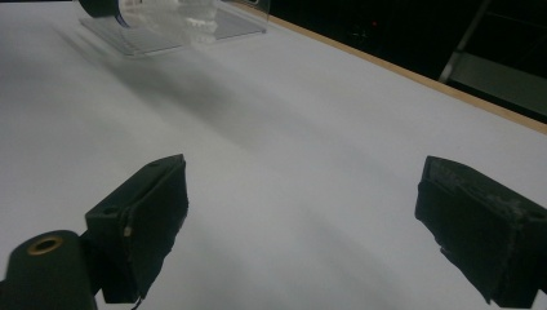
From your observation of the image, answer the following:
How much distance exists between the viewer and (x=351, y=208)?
0.21 meters

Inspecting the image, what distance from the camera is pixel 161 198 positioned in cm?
7.3

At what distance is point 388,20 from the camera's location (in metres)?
1.56

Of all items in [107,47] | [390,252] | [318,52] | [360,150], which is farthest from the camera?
[318,52]

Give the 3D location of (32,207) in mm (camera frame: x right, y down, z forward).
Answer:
(-149, 33, 172)

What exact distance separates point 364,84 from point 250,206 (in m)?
0.26

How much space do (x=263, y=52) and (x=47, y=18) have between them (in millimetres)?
319

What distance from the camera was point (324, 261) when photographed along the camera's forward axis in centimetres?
17.0

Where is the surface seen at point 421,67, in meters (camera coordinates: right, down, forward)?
(0.827, -0.485, 1.557)

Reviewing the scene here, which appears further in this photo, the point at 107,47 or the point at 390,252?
the point at 107,47

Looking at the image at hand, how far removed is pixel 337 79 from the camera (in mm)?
374

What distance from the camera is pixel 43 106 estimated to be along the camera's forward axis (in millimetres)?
250

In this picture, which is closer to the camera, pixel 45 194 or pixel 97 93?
pixel 45 194

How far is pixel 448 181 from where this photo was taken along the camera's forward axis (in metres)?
0.08

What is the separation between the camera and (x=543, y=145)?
1.025ft

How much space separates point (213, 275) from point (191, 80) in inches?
9.16

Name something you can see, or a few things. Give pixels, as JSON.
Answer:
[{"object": "clear tray", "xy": [231, 27]}]

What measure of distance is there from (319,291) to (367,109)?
0.23m
